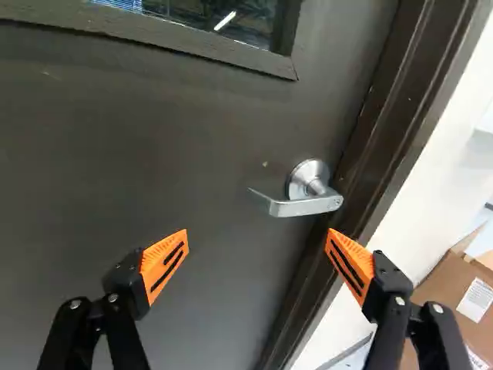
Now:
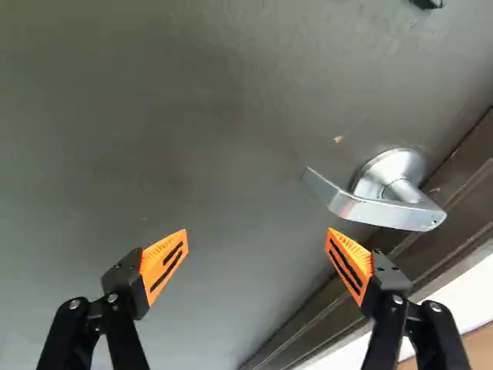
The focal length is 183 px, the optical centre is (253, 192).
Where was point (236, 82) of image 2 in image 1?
[184, 145]
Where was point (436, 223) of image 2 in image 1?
[339, 203]
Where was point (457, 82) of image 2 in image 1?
[329, 111]
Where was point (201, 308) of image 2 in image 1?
[198, 325]
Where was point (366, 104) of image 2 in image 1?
[275, 138]
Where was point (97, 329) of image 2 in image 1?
on the gripper
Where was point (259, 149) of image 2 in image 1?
[212, 183]
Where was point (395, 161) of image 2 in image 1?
[309, 167]
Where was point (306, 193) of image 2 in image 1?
[256, 204]
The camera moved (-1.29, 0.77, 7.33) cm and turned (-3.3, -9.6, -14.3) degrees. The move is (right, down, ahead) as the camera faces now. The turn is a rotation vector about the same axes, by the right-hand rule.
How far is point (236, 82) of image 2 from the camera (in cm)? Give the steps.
Match in image 1: (184, 145)
Lens distortion: small
With the camera's turn undone = (184, 145) rotated by (3.3, 9.6, 14.3) degrees = (230, 124)
Shift in y = 124 − 82 = 42 px
Pixels from centre = 124 − 192 = -68 px
Depth = (focal length × move down − pixels from centre × move ahead) / shift = (183 × 0.77 − (-68) × 7.33) / 42 = (140.91 − (-498.44)) / 42 = 639.35 / 42 = 15.2 cm
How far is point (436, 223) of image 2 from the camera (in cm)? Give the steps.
Match in image 1: (339, 203)
Lens distortion: small
With the camera's turn undone = (339, 203) rotated by (3.3, 9.6, 14.3) degrees = (374, 220)
Shift in x = 374 − 436 = -62 px
Pixels from centre = 374 − 253 = 121 px
Depth = (focal length × move right − pixels from centre × move ahead) / shift = (183 × (-1.29) − 121 × 7.33) / (-62) = (-236.07 − 886.93) / (-62) = -1123 / (-62) = 18.1 cm
